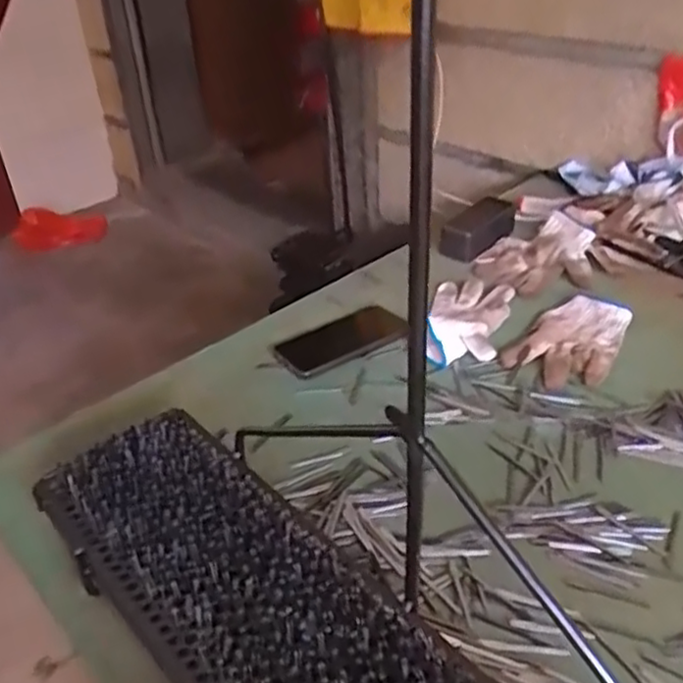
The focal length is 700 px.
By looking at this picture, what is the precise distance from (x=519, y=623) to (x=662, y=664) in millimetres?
104

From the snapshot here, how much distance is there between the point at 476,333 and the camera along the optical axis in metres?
0.85

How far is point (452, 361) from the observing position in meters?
0.83

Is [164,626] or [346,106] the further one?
[346,106]

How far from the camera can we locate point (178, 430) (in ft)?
2.06

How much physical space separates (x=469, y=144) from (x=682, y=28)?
0.48 metres

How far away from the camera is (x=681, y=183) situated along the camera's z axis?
41.41 inches

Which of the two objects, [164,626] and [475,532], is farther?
[475,532]

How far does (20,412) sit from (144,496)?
4.158ft

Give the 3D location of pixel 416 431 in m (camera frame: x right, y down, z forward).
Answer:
(0.042, 0.050, 0.393)

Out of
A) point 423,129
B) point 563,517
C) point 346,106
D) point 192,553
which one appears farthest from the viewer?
point 346,106

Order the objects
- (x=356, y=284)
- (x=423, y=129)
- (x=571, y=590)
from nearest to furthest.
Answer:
(x=423, y=129) → (x=571, y=590) → (x=356, y=284)

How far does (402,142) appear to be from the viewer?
5.588 ft

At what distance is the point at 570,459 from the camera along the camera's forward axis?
692 millimetres

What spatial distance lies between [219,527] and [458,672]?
0.668 feet

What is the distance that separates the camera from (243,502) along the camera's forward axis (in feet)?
1.81

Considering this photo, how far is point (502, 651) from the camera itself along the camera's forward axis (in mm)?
526

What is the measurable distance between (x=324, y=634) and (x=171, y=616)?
0.11 m

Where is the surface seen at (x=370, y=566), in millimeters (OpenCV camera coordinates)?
(25, 193, 599)

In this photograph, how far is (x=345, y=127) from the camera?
1.59 meters

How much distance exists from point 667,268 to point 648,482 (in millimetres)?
441

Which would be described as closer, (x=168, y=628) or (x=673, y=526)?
(x=168, y=628)

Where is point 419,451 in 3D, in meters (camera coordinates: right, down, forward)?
(0.045, 0.064, 0.402)
